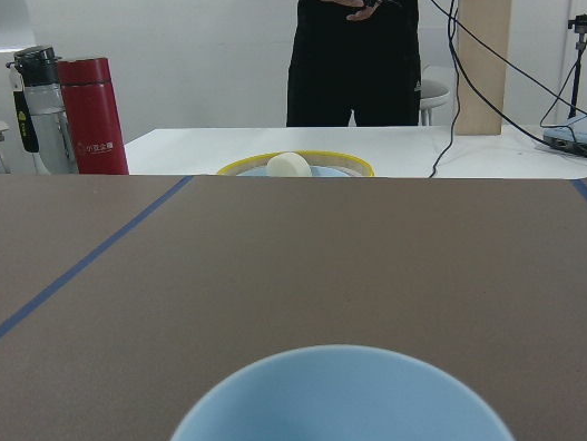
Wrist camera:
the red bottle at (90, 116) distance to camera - 0.670 m
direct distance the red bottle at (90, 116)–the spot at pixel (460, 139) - 0.730 m
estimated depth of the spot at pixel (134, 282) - 0.372 m
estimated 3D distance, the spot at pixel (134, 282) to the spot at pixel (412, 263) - 0.199 m
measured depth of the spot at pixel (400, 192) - 0.501 m
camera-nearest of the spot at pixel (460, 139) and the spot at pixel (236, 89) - the spot at pixel (460, 139)
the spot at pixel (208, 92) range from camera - 2.506 m
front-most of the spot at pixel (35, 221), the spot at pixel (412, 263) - the spot at pixel (412, 263)
